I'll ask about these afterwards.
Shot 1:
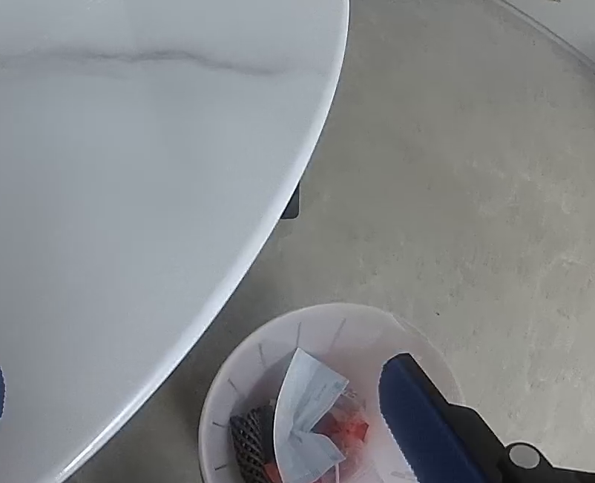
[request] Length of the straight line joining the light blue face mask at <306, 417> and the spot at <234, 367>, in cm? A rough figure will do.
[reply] The distance is about 16 centimeters.
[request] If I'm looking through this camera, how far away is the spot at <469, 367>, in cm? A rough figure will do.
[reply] 97 centimeters from the camera.
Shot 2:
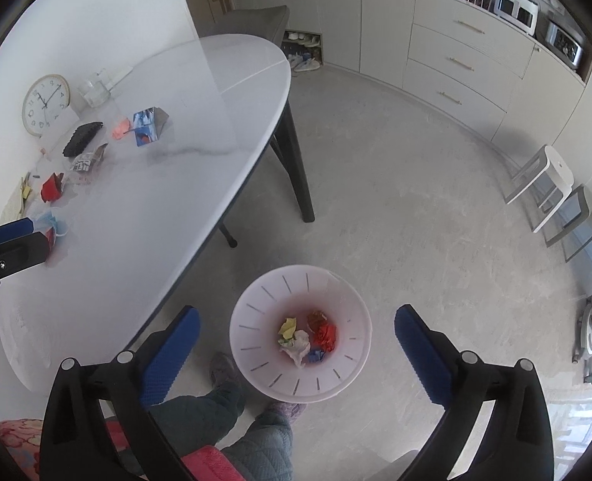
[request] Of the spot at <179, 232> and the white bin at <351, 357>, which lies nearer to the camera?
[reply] I'd say the spot at <179, 232>.
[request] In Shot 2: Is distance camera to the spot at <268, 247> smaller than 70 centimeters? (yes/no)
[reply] No
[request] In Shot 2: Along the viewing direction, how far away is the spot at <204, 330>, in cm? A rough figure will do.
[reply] It's about 91 centimeters away.
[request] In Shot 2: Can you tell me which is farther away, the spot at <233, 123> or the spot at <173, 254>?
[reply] The spot at <233, 123> lies farther out.
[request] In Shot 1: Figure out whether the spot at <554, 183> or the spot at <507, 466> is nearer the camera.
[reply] Pretty sure it's the spot at <507, 466>.
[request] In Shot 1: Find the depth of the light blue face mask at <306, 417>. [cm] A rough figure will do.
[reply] About 52 centimeters from the camera.
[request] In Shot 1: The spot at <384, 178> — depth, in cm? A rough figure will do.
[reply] It's about 116 centimeters away.
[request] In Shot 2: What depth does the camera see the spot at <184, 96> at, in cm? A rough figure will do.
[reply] Depth: 37 centimeters.
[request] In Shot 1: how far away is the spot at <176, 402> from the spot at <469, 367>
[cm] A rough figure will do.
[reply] Just about 65 centimeters.
